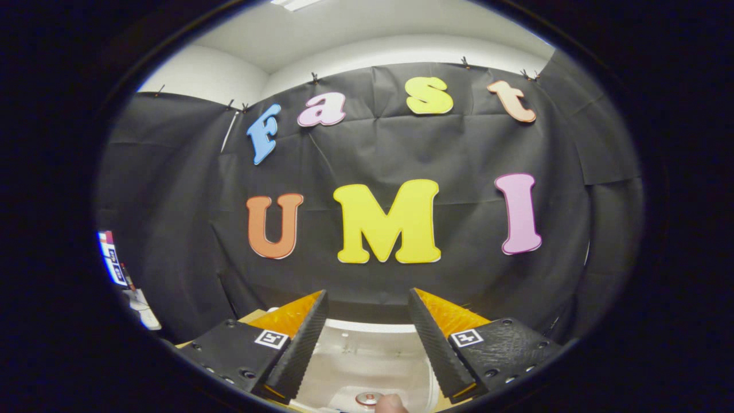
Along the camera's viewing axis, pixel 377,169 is 0.61 m out.
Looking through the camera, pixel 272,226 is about 0.68 m away.
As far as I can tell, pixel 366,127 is 0.64 m from the camera.
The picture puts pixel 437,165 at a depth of 0.57 m.
